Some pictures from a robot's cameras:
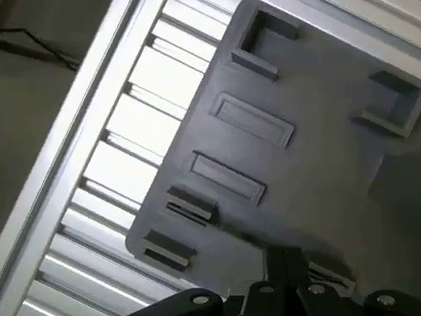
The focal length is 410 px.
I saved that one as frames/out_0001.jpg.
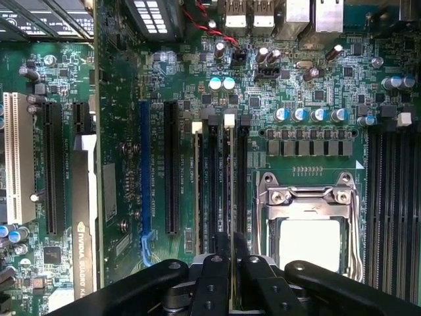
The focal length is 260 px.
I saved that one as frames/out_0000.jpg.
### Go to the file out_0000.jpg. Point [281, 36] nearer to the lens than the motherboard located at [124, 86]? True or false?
False.

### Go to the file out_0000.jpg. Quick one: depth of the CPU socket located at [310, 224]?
The camera is 17.9 centimeters from the CPU socket located at [310, 224].

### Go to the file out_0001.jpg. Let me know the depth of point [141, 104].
Depth: 30.9 centimeters.

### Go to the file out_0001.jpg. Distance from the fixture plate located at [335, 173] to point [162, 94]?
roughly 14.0 centimeters

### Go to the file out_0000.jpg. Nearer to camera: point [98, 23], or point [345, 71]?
Point [98, 23], I think.

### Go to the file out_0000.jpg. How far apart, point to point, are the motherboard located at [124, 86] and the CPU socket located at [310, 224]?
Best guess: 14.9 centimeters.

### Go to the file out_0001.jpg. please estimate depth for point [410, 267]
About 29.3 centimeters.

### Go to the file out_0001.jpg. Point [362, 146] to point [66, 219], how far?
That's roughly 23.0 centimeters.

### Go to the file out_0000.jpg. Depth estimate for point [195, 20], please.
Estimated at 16.7 centimeters.

